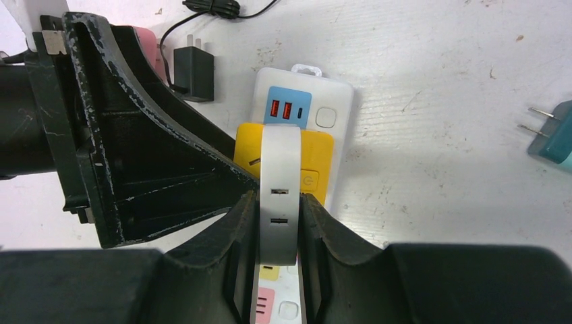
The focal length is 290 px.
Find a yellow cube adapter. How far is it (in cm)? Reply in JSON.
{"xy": [316, 140], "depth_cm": 18.1}
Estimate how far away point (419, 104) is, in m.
0.24
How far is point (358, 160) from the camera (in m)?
0.26
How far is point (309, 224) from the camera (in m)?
0.10
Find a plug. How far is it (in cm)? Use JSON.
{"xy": [193, 67], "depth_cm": 28.1}
